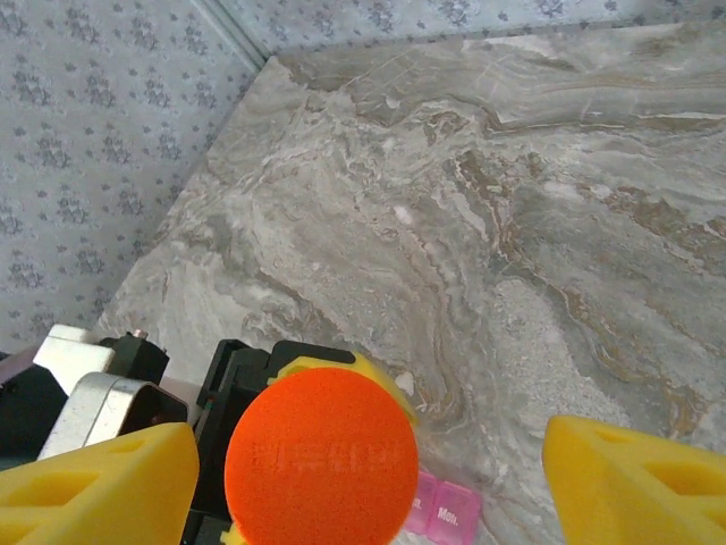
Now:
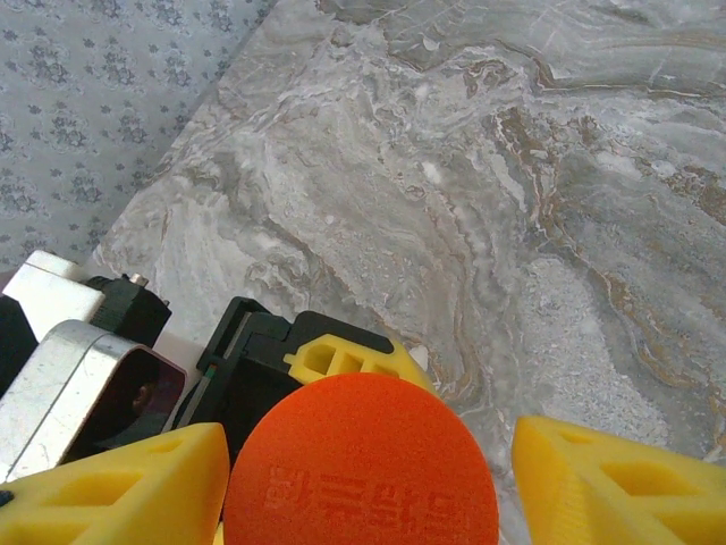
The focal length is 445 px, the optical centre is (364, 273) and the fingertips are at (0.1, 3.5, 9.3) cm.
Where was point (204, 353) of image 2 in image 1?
[202, 390]
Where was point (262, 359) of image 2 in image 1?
[249, 386]
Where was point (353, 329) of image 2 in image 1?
[321, 349]
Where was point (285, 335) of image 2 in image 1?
[266, 363]
